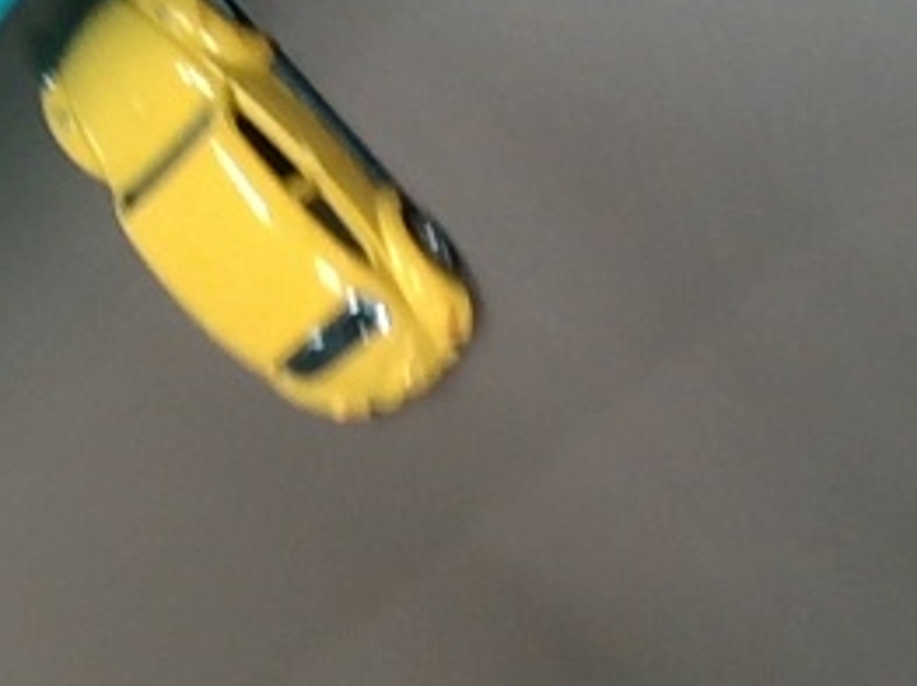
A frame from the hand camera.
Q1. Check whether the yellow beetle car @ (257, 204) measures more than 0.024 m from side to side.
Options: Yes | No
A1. Yes

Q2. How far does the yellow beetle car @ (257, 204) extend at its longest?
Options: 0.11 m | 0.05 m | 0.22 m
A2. 0.11 m

